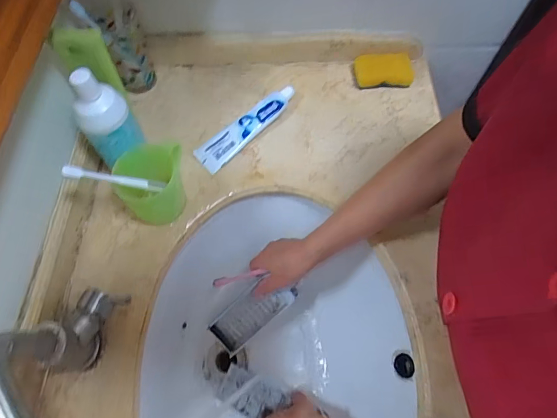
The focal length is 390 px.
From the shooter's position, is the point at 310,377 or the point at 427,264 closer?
the point at 427,264

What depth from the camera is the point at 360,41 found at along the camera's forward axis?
0.67m

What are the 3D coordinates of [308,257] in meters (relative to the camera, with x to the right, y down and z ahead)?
(0.038, 0.061, 0.534)

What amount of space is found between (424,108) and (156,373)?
599 mm

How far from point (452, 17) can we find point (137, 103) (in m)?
0.55

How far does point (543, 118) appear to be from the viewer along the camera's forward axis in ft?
0.86

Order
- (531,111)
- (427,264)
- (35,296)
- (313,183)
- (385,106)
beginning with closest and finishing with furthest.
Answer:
(531,111) → (35,296) → (427,264) → (313,183) → (385,106)

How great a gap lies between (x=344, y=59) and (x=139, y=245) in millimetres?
473

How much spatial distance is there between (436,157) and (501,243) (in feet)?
0.51

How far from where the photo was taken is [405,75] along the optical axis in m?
0.69

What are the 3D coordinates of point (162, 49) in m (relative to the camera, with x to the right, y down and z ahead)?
(-0.208, -0.286, 0.660)

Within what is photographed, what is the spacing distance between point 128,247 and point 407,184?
1.255 feet

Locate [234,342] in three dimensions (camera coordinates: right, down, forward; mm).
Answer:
(-74, 212, 656)

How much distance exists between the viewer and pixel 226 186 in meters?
0.60

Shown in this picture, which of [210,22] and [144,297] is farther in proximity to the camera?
[210,22]

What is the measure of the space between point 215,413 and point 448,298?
422 mm

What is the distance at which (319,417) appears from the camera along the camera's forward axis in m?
0.52

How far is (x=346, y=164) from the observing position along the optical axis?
2.038 ft

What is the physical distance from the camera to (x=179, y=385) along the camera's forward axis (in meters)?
0.61

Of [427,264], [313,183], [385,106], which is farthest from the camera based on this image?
[385,106]

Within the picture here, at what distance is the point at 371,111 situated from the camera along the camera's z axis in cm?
66.4

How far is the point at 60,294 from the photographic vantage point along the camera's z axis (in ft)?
1.64
